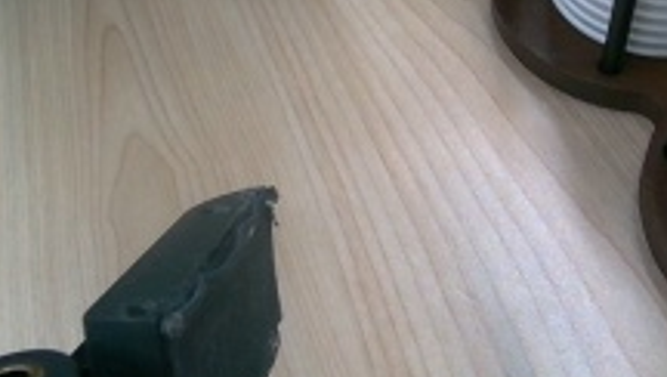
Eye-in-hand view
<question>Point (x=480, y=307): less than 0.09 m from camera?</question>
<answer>no</answer>
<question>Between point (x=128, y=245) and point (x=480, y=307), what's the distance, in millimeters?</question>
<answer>110</answer>
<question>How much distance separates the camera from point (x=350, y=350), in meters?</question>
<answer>0.185</answer>
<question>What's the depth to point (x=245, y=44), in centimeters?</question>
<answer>25.9</answer>
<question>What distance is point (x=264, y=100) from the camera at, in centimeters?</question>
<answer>24.2</answer>
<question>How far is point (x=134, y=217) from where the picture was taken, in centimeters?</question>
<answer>22.5</answer>
